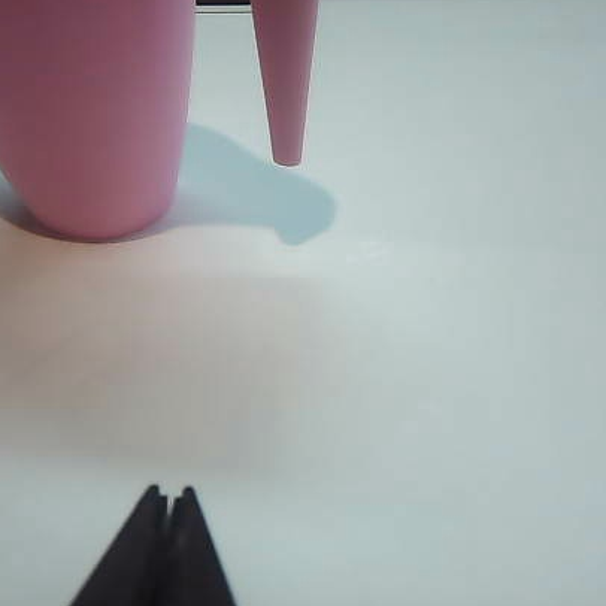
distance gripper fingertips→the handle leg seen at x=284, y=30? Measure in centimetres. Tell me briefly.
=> approx 20.2 centimeters
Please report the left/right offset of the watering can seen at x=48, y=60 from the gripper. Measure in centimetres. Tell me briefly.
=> Estimate: 6.1 centimeters left.
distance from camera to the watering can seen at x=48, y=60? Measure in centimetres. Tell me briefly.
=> Approximately 24.2 centimeters.
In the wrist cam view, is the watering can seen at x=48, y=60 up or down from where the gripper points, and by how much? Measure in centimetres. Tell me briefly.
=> Shift 1.3 centimeters up to line up.
